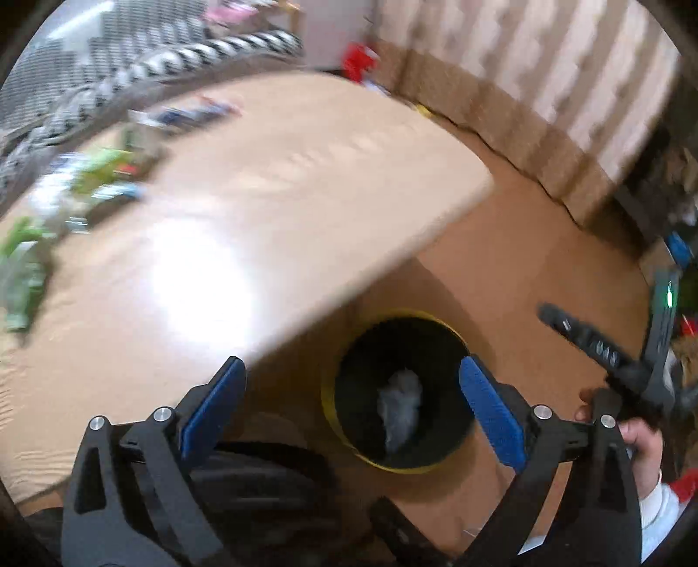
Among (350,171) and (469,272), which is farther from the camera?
(469,272)

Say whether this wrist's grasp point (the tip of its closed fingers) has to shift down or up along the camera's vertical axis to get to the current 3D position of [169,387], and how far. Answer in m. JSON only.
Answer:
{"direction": "down", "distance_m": 0.035}

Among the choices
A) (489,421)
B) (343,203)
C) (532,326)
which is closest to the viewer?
(489,421)

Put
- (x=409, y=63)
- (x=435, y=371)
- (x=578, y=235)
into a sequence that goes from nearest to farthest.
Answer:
(x=435, y=371), (x=578, y=235), (x=409, y=63)

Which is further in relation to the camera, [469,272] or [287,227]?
[469,272]

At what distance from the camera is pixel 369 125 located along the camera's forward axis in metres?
0.358

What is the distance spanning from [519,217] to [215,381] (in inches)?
55.82

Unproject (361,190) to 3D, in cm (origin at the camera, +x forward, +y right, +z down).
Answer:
(26.7, 1.2, -9.6)

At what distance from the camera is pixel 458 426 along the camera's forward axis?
39.8 centimetres

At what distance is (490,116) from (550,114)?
0.418 meters

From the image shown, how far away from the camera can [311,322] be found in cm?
18.6

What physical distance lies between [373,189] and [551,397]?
934 millimetres

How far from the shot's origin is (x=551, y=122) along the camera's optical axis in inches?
40.83

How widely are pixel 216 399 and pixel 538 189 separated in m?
1.904

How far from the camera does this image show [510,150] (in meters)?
1.369

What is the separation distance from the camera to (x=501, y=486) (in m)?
0.525

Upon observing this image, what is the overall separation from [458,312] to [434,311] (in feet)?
0.282

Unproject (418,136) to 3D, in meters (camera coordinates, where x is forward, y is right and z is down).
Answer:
(0.366, 0.107, -0.230)

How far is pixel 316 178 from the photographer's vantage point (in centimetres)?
26.7

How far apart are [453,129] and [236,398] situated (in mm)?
1921

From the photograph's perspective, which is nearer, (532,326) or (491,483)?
(491,483)

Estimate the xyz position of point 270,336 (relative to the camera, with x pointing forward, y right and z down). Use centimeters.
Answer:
(17.4, -5.4, 3.6)

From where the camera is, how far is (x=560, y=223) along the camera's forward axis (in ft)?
3.955

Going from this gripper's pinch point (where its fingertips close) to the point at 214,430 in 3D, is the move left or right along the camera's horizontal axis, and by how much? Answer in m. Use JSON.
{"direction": "left", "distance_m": 0.047}

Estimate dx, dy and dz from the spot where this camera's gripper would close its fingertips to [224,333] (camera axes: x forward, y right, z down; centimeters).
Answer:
(3.8, -8.6, 0.0)

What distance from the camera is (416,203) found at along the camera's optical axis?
0.271m

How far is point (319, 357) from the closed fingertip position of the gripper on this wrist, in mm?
559
